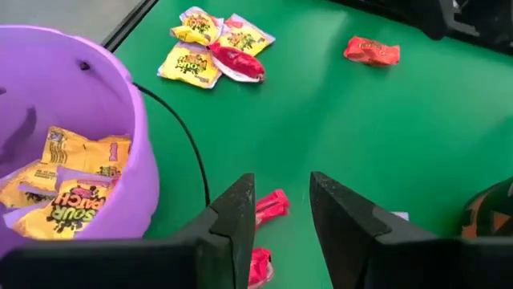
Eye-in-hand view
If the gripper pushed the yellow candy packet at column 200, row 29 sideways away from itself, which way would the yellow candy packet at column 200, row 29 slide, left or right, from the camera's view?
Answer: left
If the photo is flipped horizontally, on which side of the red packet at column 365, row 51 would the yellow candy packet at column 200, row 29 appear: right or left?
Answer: right
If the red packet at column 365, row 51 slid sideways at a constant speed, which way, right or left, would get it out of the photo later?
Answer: left
